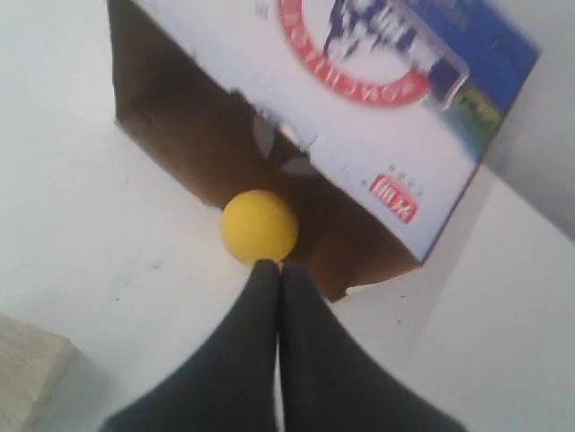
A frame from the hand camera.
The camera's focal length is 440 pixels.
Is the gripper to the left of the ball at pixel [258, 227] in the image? no
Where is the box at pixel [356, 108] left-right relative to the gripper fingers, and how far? right 4.7cm
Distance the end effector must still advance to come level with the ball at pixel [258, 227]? 18.8cm
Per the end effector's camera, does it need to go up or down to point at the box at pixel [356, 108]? up
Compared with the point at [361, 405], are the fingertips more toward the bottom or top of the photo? top
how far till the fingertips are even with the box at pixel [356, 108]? 18.0cm
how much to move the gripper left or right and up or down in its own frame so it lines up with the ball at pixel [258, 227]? left 1.7cm; down 5.9cm
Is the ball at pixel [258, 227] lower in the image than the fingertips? no
